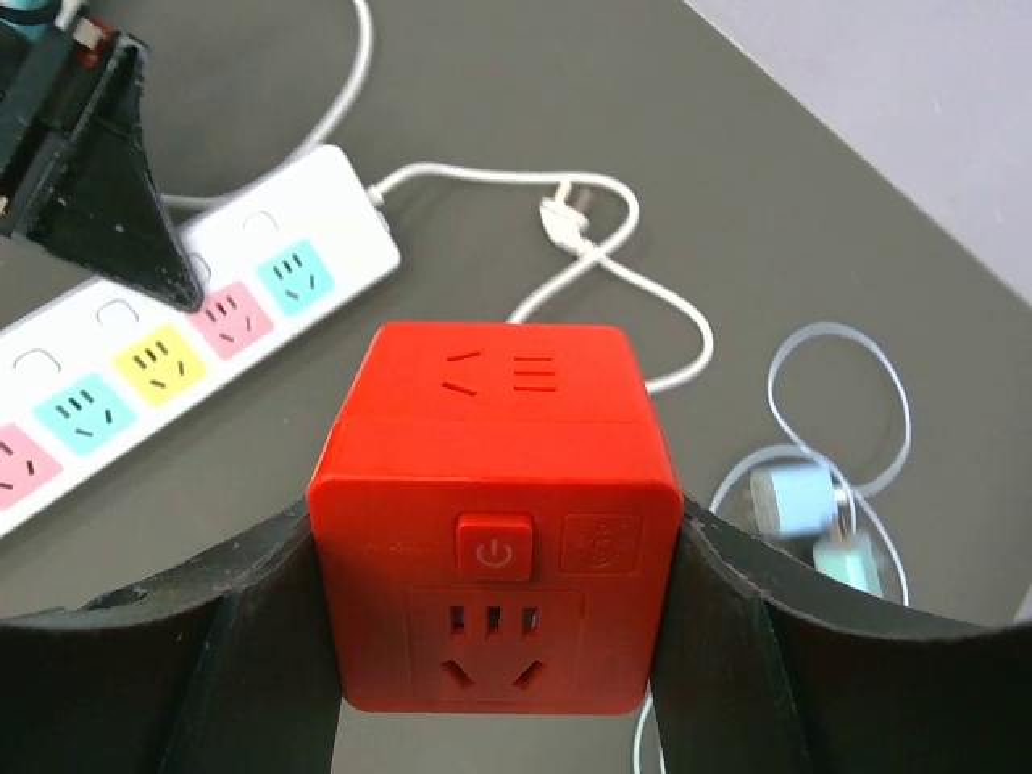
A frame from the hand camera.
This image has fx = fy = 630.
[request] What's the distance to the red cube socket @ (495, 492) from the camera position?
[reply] 9.7 cm
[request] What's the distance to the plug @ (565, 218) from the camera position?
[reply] 43.0 cm
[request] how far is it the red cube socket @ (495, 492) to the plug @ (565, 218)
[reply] 36.1 cm
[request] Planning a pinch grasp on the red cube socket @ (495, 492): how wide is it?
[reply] 5.8 cm
